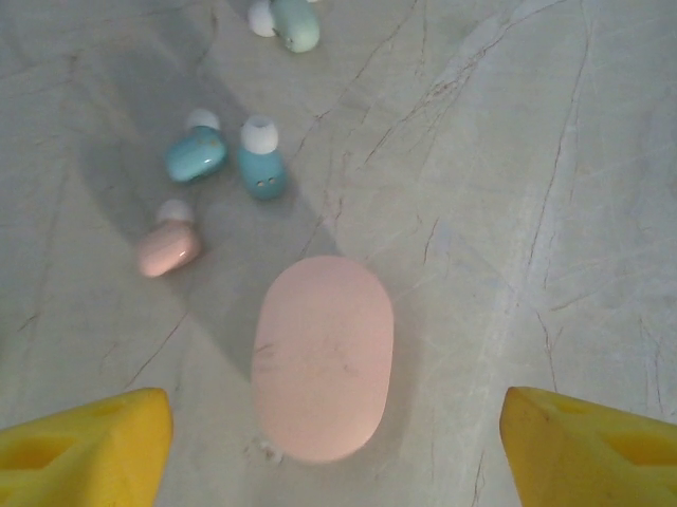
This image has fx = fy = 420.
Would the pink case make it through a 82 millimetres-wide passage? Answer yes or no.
Yes.
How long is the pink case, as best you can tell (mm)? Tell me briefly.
Somewhere around 59 millimetres.
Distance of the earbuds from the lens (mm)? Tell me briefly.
Maybe 136 millimetres.
